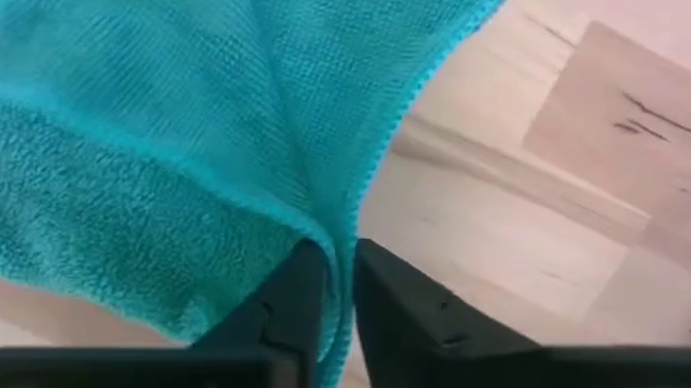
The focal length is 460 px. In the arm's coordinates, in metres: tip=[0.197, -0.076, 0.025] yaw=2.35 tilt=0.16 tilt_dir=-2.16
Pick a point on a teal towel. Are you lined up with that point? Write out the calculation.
Teal towel: at (201, 57)
Going straight down, the gripper lands at: (333, 240)
Offset right in the picture ≈ -0.037 m
Offset up in the picture ≈ 0.048 m
Picture right, in the arm's axes = (cos(yaw), sin(yaw)) = (cos(2.35), sin(2.35)) = (-0.703, 0.711)
Picture up, in the arm's axes = (-sin(yaw), cos(yaw)) = (-0.711, -0.703)
Move = offset right · picture right + offset up · picture up = -0.037 · (-0.703, 0.711) + 0.048 · (-0.711, -0.703) = (-0.008, -0.060) m
Goal = tip + move = (0.197, -0.076) + (-0.008, -0.060) = (0.189, -0.136) m
Distance to move = √((-0.008)² + (-0.060)²) = 0.061 m
Lined up (within 0.02 m)? 0.061 ≥ 0.02, so no
